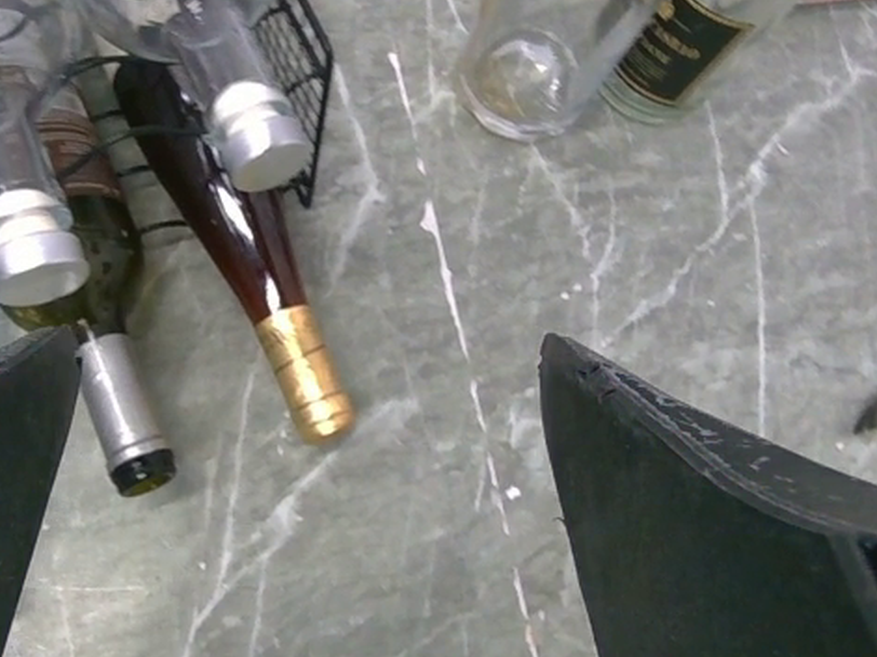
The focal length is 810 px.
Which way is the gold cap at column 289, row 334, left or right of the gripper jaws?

Left.

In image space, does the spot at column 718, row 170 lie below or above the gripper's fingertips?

Above.

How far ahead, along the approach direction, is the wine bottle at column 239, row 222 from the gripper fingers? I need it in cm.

Approximately 18.6 cm.

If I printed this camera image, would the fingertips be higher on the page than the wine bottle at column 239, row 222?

No.

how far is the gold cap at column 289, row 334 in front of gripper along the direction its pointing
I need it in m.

Approximately 0.135 m.

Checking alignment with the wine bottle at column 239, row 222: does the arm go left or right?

Left.

